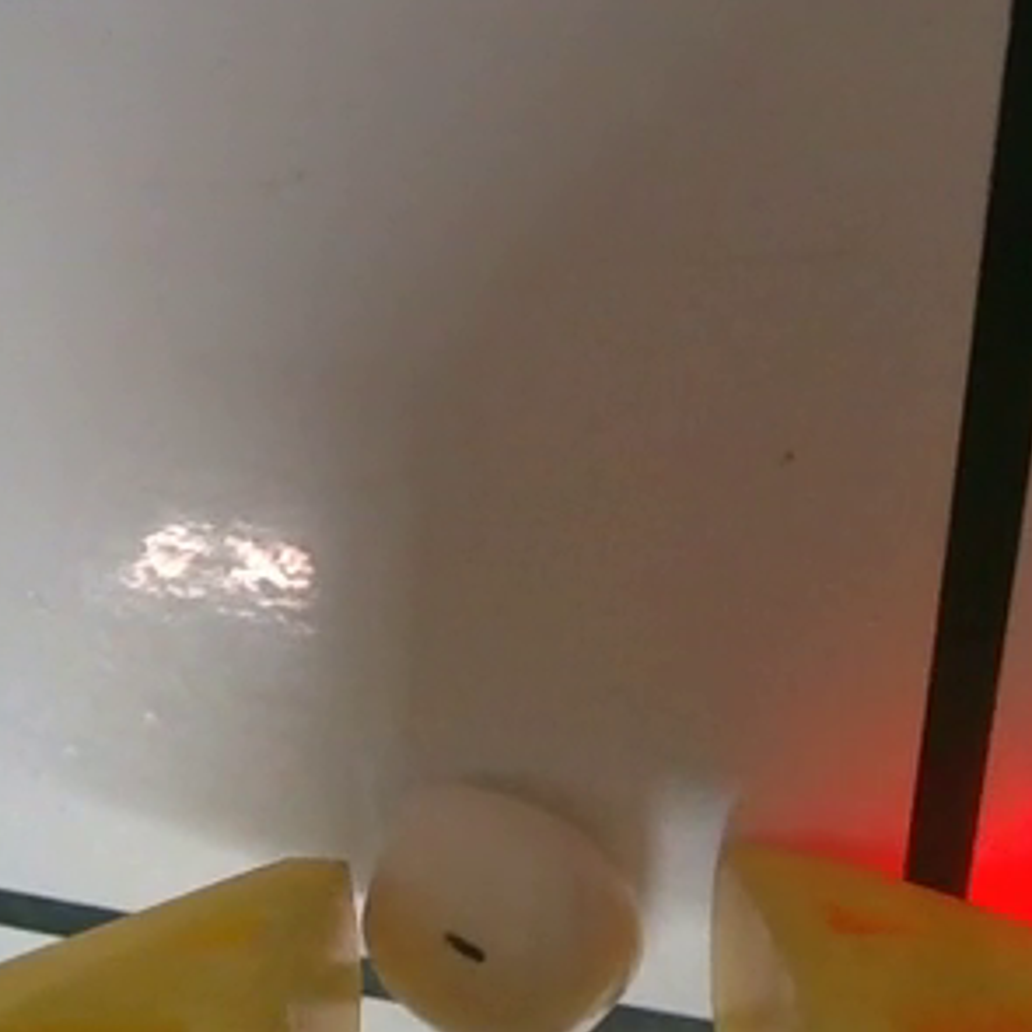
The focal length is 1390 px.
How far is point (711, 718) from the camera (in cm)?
8.7
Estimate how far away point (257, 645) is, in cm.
9.3
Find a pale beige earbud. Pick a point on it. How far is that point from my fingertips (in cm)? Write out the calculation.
Where the fingertips would meet: at (533, 926), depth ~ 9.3 cm
Pale beige earbud: at (505, 918), depth ~ 8.6 cm
Ahead = object depth - fingertip depth = 8.6 - 9.3 = -0.7 cm
Right of the fingertips ~ -0.2 cm
Down from the fingertips ~ -0.3 cm
Total distance = sqrt(ahead**2 + right**2 + down**2) = sqrt((-0.7)**2 + (-0.2)**2 + (-0.3)**2) = 0.8 cm
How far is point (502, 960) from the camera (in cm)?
8.5
